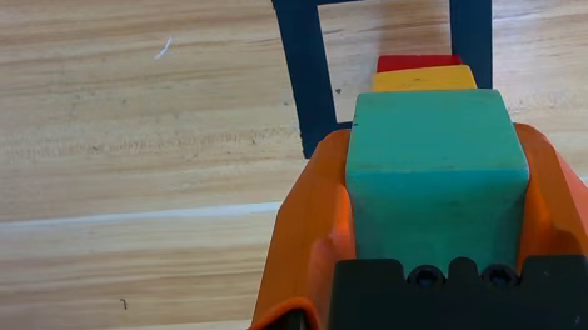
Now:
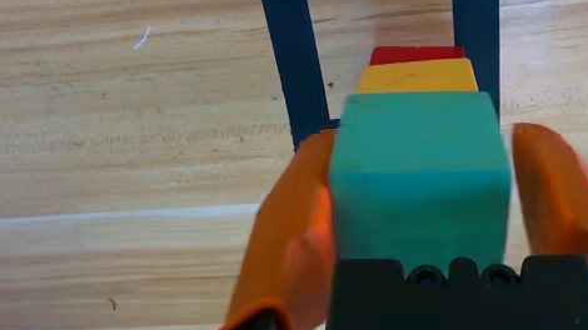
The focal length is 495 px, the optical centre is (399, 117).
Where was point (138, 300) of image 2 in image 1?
[148, 299]
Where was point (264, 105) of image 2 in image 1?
[276, 110]
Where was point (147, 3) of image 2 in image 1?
[168, 16]
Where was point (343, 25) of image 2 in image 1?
[350, 36]
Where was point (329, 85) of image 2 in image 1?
[337, 91]
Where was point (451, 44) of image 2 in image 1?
[448, 53]
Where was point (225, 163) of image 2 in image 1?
[238, 165]
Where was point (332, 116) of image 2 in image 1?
[339, 120]
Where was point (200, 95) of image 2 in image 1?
[216, 101]
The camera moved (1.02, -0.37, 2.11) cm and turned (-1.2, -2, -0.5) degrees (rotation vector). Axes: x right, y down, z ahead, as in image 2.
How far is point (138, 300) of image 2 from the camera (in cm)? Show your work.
In image 1: (148, 299)
Lens distortion: small
Without the rotation = (148, 299) rotated by (1.2, 2, 0.5) degrees = (170, 282)
Parallax in x = 170 - 138 = 32 px
Pixels from centre = 170 - 399 = -229 px
Depth = (focal length × move right - pixels from centre × move ahead) / parallax = (495 × 1.02 - (-229) × 2.11) / 32 = (504.9 - (-483.19)) / 32 = 988.09 / 32 = 30.9 cm
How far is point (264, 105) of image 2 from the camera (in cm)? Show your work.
In image 1: (276, 110)
Lens distortion: small
Without the rotation = (276, 110) rotated by (1.2, 2, 0.5) degrees = (294, 99)
Parallax in x = 294 - 264 = 30 px
Pixels from centre = 294 - 399 = -105 px
Depth = (focal length × move right - pixels from centre × move ahead) / parallax = (495 × 1.02 - (-105) × 2.11) / 30 = (504.9 - (-221.55)) / 30 = 726.45 / 30 = 24.2 cm
